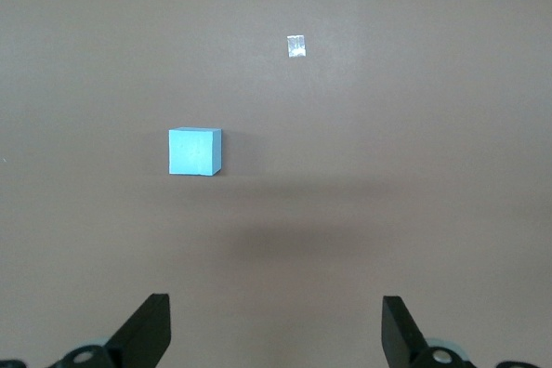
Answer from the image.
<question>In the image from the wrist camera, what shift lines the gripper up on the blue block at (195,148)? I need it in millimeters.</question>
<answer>134 mm left and 58 mm up</answer>
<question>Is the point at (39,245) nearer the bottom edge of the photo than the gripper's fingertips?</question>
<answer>no</answer>
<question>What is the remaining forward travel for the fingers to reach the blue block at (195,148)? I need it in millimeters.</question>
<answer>337 mm</answer>
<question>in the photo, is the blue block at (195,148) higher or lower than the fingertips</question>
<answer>higher</answer>
